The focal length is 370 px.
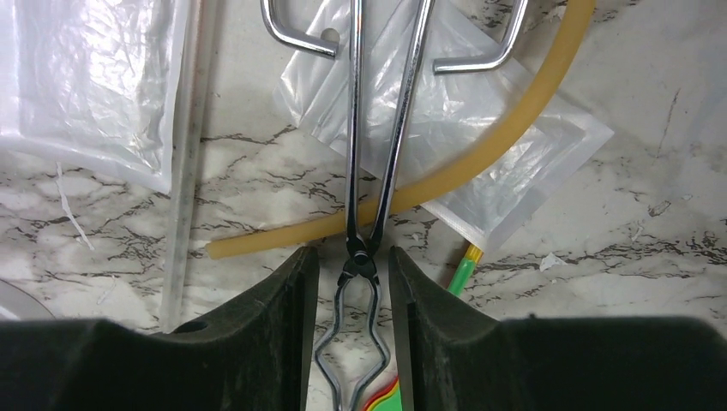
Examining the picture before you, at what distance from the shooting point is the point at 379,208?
13.7 centimetres

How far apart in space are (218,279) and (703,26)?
193mm

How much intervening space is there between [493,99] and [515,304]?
90mm

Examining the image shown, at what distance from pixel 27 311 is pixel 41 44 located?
4.64 inches

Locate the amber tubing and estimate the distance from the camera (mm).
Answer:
(514, 120), 116 mm

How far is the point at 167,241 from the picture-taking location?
0.496 ft

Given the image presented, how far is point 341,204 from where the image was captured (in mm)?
142

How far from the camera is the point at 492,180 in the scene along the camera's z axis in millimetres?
131

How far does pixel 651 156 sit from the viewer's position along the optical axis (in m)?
0.13

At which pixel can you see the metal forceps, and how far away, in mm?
(396, 145), 126 mm

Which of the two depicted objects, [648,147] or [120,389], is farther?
[648,147]

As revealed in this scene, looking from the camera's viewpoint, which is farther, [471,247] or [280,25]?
[471,247]

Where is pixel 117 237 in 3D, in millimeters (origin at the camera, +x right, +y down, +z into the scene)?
(-102, 12, 151)

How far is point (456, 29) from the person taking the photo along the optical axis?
0.11m

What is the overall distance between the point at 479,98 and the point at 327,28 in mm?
53

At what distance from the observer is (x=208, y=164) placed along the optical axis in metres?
0.14

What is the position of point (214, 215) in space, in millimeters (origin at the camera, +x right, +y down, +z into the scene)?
(-59, 3, 145)

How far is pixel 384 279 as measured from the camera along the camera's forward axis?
15.7 cm

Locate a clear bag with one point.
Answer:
(507,181)

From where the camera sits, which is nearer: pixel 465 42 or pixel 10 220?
pixel 465 42
